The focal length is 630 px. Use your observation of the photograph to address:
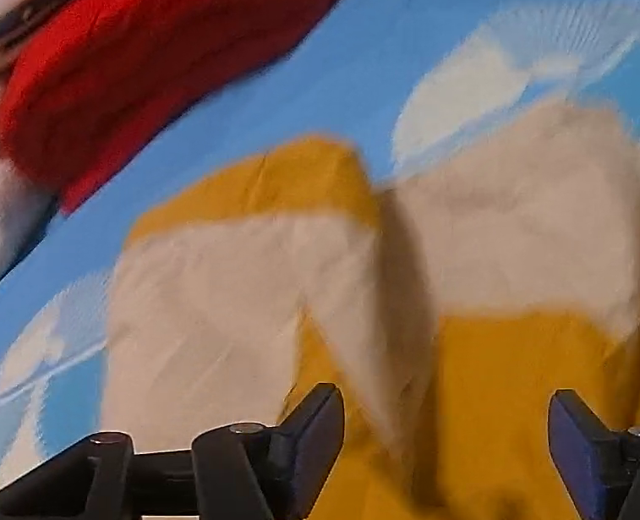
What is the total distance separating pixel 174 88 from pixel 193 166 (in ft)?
0.644

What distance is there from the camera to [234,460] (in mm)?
89

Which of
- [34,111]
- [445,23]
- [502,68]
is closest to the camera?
[502,68]

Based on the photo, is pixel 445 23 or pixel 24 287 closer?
pixel 445 23

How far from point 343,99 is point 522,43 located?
21.6 centimetres

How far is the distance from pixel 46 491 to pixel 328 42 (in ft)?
2.670

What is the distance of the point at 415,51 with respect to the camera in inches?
25.97

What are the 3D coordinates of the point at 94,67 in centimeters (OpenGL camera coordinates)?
(-34.8, 28.1, -88.1)

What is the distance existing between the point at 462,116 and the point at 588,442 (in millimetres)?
468

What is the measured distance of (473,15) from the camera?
64.1cm

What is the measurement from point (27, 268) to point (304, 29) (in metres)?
0.598

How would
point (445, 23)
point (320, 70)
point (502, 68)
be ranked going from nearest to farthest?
point (502, 68) → point (445, 23) → point (320, 70)

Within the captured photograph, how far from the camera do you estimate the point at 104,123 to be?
96.5cm

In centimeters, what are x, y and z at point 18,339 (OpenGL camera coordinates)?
(-43.5, -11.0, -82.7)

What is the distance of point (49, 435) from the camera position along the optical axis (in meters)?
0.598

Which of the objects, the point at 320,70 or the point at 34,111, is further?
the point at 34,111

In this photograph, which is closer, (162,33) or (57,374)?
(57,374)

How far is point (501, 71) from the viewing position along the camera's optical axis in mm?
530

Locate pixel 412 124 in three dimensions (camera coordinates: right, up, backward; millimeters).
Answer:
(82, 123, -563)

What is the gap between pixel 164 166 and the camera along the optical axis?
2.888ft

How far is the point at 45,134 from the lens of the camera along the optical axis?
94.6 cm

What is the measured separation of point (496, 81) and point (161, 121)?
60.6 centimetres

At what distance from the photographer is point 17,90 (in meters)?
0.902
